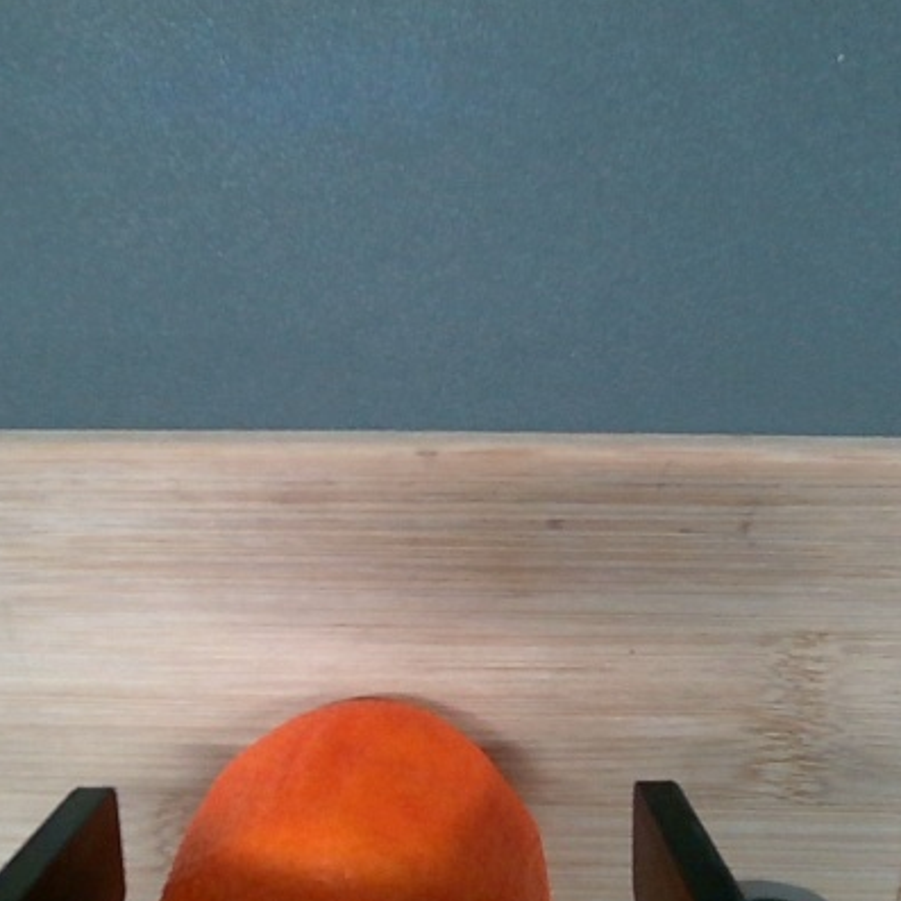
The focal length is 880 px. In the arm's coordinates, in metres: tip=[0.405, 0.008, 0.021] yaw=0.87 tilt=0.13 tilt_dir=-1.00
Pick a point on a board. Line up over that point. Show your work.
Board: at (829, 634)
Going straight down, the gripper lands at: (380, 841)
Gap right in the image ≈ 0.085 m
Gap up in the image ≈ 0.035 m
Image right, in the arm's axes = (cos(yaw), sin(yaw)) = (cos(0.87), sin(0.87)) = (0.645, 0.764)
Image up, in the arm's axes = (-sin(yaw), cos(yaw)) = (-0.764, 0.645)
Move = gap right · image right + gap up · image up = 0.085 · (0.645, 0.764) + 0.035 · (-0.764, 0.645) = (0.028, 0.088) m
New position = tip + move = (0.405, 0.008) + (0.028, 0.088) = (0.433, 0.096) m
Distance to move = √(0.028² + 0.088²) = 0.092 m
Lined up before the move (within 0.02 m)? 0.092 ≥ 0.02, so no
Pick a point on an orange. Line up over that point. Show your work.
Orange: at (355, 895)
Going straight down, the gripper lands at: (380, 841)
Gap right in the image ≈ 0.000 m
Gap up in the image ≈ 0.013 m (as if seen from straight overhead; perspective puts the point's pixel below the landing spot)
Image right, in the arm's axes = (cos(yaw), sin(yaw)) = (cos(0.87), sin(0.87)) = (0.645, 0.764)
Image up, in the arm's axes = (-sin(yaw), cos(yaw)) = (-0.764, 0.645)
Move = gap right · image right + gap up · image up = 0.000 · (0.645, 0.764) + 0.013 · (-0.764, 0.645) = (-0.010, 0.008) m
New position = tip + move = (0.405, 0.008) + (-0.010, 0.008) = (0.395, 0.016) m
Distance to move = √((-0.010)² + 0.008²) = 0.013 m
Lined up before the move (within 0.02 m)? 0.013 < 0.02, so yes
